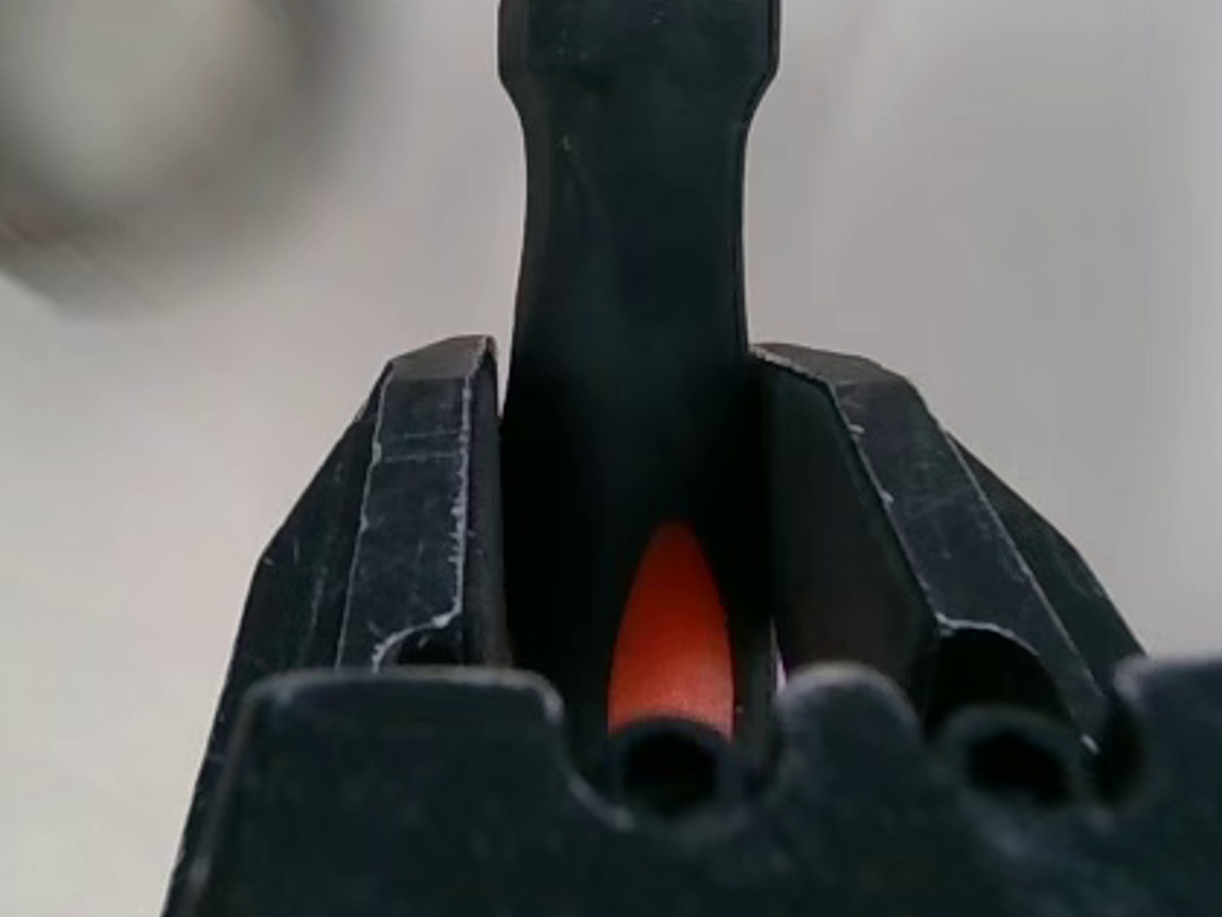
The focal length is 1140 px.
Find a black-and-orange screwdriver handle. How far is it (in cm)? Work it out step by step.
Position in the image: (635, 42)
Opposite edges: (513, 342), (746, 342)
Apparent size = 746 - 513 = 233 px
Real size ~ 2.0 cm
Depth = focal length * real size / apparent size = 1140 * 2.0 / 233 = 9.8 cm
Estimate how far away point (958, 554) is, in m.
0.07
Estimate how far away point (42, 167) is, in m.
0.13
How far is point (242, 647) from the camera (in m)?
0.07
